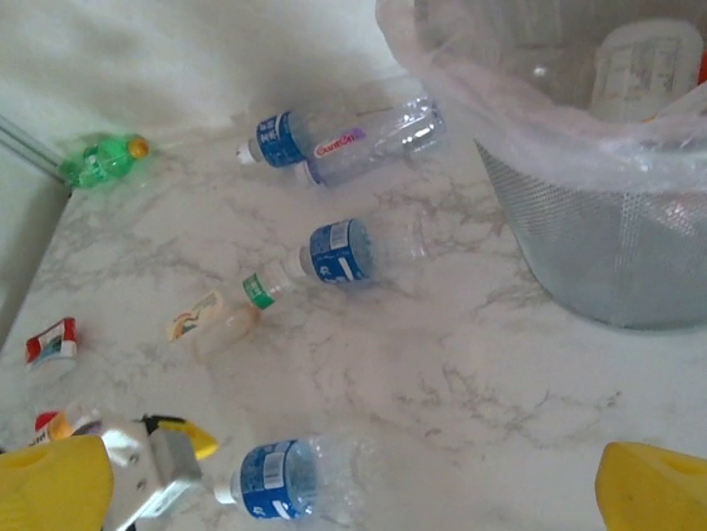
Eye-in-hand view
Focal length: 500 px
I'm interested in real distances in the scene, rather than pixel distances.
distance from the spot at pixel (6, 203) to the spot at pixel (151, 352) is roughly 45.2cm
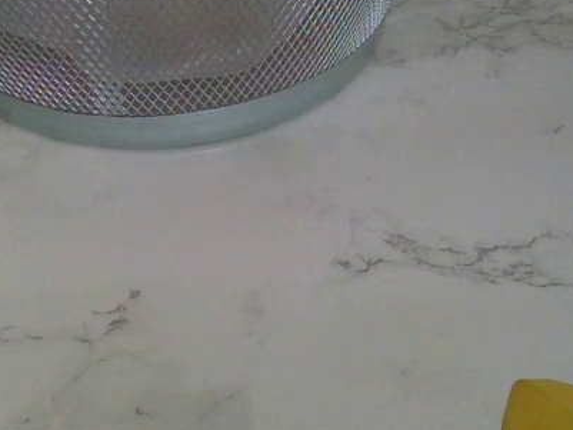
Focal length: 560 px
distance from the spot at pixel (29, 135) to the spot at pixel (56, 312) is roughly 7.7cm
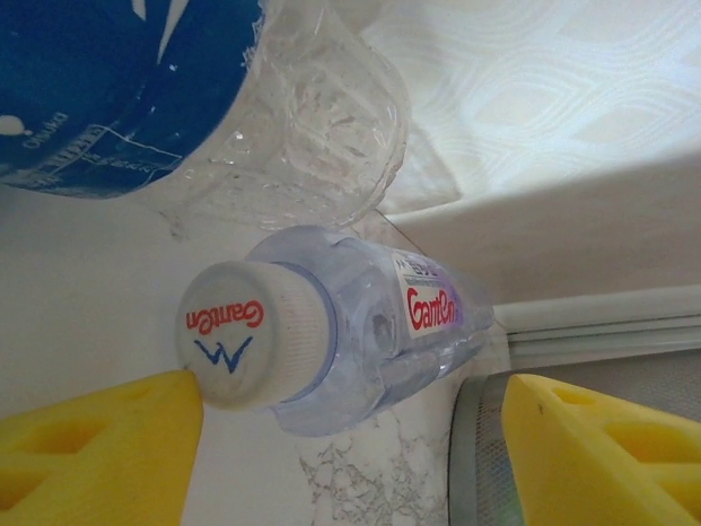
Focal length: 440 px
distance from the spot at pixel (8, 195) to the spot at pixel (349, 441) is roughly 15.0cm
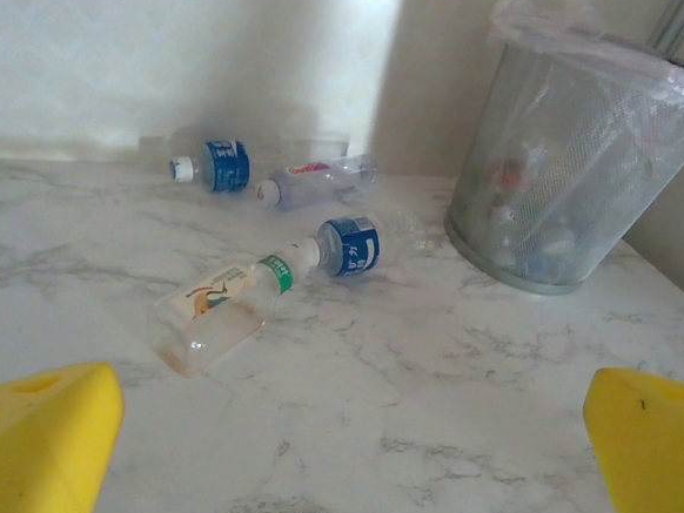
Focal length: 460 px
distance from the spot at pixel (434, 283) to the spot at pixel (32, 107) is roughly 51.8cm
